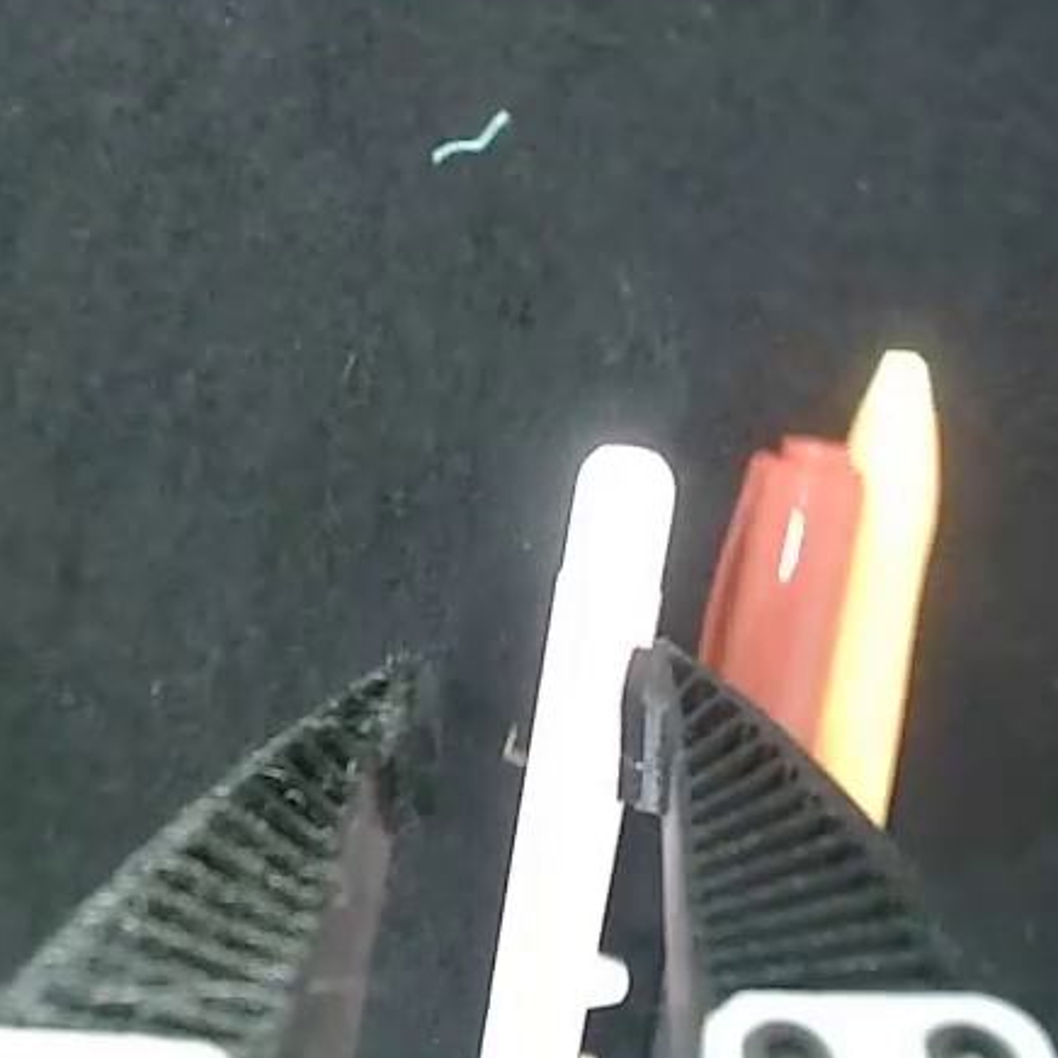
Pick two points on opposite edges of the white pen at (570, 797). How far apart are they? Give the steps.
Actual size ~ 1.2 cm
Opposite edges: (524, 791), (622, 805)
Size in the image = sqrt((622 - 524)**2 + (805 - 791)**2) = 99 px
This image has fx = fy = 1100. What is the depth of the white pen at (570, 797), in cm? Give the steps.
Distance from the camera = focal length * actual size / size in the image = 1100 * 1.2 / 99 = 13.3 cm
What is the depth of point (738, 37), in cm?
12.2
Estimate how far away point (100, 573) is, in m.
0.133
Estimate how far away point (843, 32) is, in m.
0.123
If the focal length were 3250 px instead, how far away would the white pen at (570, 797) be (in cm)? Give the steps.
Distance from the camera = focal length * actual size / size in the image = 3250 * 1.2 / 99 = 39.4 cm
